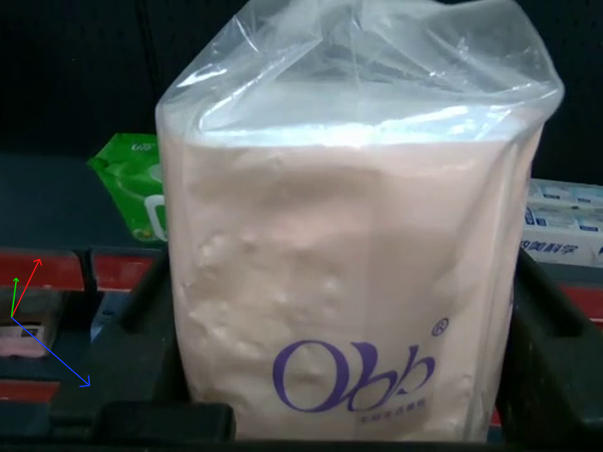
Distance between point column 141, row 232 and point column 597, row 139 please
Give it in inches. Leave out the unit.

26.4

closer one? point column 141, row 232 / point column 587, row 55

point column 141, row 232

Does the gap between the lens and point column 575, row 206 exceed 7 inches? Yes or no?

Yes

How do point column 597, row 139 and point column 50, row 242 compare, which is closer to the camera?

point column 50, row 242

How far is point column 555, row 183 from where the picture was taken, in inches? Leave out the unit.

18.1

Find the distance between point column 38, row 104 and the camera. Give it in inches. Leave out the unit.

22.4

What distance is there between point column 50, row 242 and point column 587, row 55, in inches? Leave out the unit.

27.8

